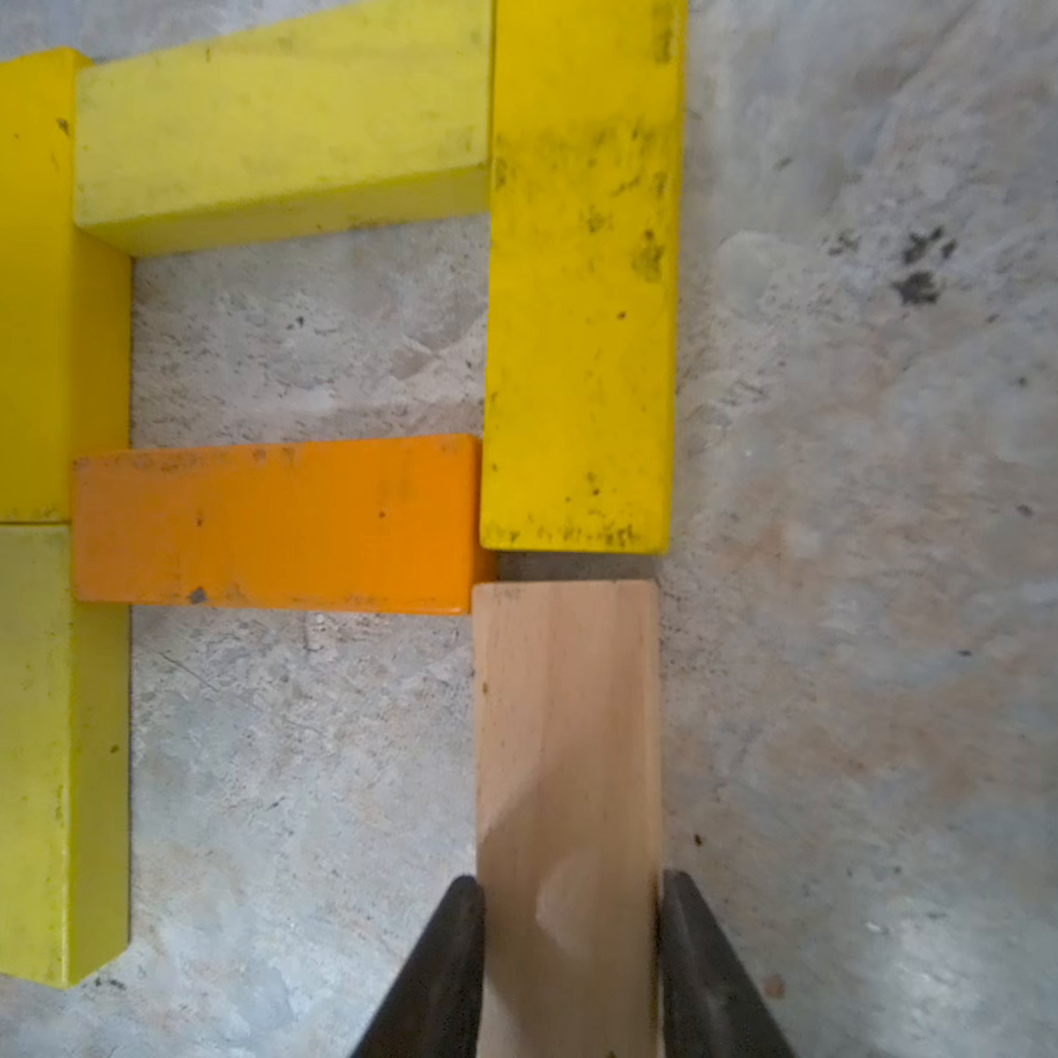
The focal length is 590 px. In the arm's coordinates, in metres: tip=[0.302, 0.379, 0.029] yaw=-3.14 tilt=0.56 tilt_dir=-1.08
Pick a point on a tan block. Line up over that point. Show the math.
Tan block: at (565, 715)
Spot straight below the gripper: (567, 899)
Offset right in the picture ≈ 0.000 m
Offset up in the picture ≈ 0.028 m
Picture right, in the arm's axes = (cos(yaw), sin(yaw)) = (cos(-3.14), sin(-3.14)) = (-1.000, -0.002)
Picture up, in the arm's axes = (-sin(yaw), cos(yaw)) = (0.002, -1.000)
Move = offset right × picture right + offset up × picture up = 0.000 × (-1.000, -0.002) + 0.028 × (0.002, -1.000) = (0.000, -0.028) m
New position = tip + move = (0.302, 0.379) + (0.000, -0.028) = (0.302, 0.351) m
Distance to move = √(0.000² + (-0.028)²) = 0.028 m
Lined up already (within 0.02 m)? 0.028 ≥ 0.02, so no
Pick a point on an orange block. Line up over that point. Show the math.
Orange block: at (274, 521)
Spot straight below the gripper: (567, 899)
Offset right in the picture ≈ -0.055 m
Offset up in the picture ≈ 0.057 m
Picture right, in the arm's axes = (cos(yaw), sin(yaw)) = (cos(-3.14), sin(-3.14)) = (-1.000, -0.002)
Picture up, in the arm's axes = (-sin(yaw), cos(yaw)) = (0.002, -1.000)
Move = offset right × picture right + offset up × picture up = -0.055 × (-1.000, -0.002) + 0.057 × (0.002, -1.000) = (0.055, -0.057) m
New position = tip + move = (0.302, 0.379) + (0.055, -0.057) = (0.357, 0.322) m
Distance to move = √(0.055² + (-0.057)²) = 0.079 m
Lined up already (within 0.02 m)? 0.079 ≥ 0.02, so no
